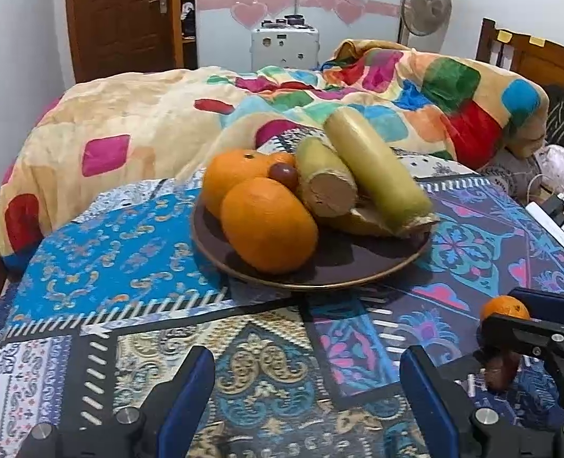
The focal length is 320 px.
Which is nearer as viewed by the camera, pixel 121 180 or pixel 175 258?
pixel 175 258

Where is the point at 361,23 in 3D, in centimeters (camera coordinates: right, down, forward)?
(48.9, -138.9, 179.3)

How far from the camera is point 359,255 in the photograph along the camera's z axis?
0.223m

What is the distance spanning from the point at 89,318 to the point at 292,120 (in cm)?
44.7

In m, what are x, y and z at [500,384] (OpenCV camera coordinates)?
(0.119, 0.082, 0.131)

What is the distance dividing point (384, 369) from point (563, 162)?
96.9cm

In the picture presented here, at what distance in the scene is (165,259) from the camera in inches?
9.35

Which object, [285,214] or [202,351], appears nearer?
[202,351]

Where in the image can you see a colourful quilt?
(360, 85)

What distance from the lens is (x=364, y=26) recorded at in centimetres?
180.8

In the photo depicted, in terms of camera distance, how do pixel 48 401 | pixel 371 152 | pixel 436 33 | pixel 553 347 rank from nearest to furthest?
pixel 553 347 → pixel 48 401 → pixel 371 152 → pixel 436 33

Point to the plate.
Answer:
[360, 271]

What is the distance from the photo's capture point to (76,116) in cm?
54.5

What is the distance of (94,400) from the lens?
142mm

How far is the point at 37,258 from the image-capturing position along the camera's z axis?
254mm

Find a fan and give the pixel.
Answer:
(425, 0)

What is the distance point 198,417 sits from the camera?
3.48 inches

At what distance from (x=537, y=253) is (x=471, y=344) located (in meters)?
0.145

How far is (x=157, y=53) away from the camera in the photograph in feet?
6.889

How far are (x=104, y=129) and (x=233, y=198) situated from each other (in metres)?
0.491
